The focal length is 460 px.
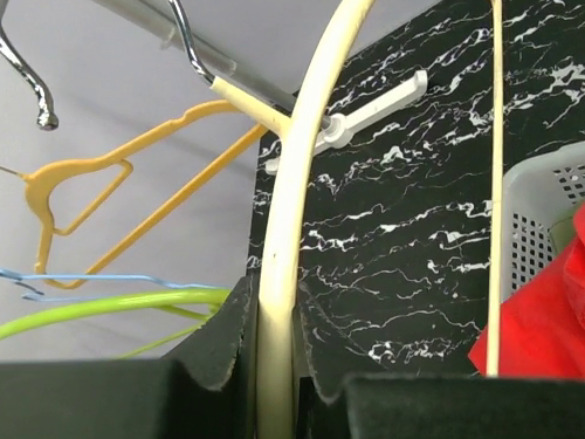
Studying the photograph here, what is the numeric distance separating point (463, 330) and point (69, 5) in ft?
2.70

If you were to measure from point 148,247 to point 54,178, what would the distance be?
0.36 m

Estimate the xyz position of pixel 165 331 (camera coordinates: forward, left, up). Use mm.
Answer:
(767, 216, -191)

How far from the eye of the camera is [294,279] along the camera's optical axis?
117 mm

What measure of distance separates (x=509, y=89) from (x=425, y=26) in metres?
0.23

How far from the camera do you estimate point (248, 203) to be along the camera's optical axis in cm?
98.1

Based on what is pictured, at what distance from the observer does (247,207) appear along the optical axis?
3.200ft

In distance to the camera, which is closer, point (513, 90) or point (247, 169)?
point (513, 90)

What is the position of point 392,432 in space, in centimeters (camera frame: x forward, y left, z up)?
(3.7, -0.8, -1.8)

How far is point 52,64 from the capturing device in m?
0.74

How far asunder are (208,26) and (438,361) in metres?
0.76

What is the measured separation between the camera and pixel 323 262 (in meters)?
0.77

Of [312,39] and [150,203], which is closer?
[150,203]

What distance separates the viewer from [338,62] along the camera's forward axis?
0.471 feet

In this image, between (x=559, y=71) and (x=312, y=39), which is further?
(x=312, y=39)

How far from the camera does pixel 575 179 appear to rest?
452 mm

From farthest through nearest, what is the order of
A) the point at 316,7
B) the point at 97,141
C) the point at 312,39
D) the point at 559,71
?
the point at 312,39, the point at 316,7, the point at 97,141, the point at 559,71

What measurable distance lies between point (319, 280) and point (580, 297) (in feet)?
1.58

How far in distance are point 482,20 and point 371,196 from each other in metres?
0.31

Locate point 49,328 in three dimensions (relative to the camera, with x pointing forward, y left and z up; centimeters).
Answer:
(64.0, 34.9, -15.6)

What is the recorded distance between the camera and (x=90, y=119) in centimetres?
76.9

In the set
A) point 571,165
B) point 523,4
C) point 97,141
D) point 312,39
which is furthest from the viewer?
point 312,39

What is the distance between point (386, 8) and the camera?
0.83 m
